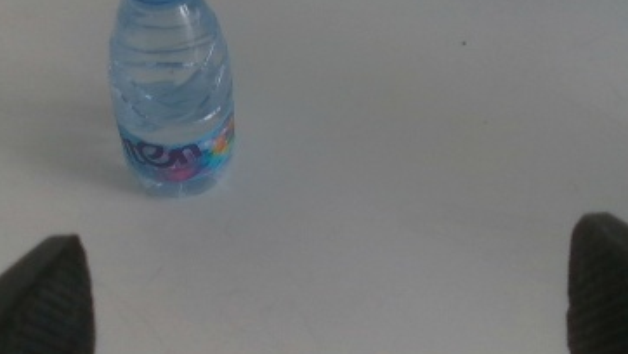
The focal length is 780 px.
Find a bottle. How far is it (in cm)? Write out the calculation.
Location: (167, 47)
Edge pixels: (109, 68), (227, 63)
Apparent span = sqrt((227 - 109)^2 + (68 - 63)^2) = 118 px
Real span: about 6.2 cm
Distance from the camera = focal length * real span / apparent span = 780 * 6.2 / 118 = 41.0 cm
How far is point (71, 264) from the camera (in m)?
0.108
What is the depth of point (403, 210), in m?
0.469
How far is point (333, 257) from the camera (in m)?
0.448
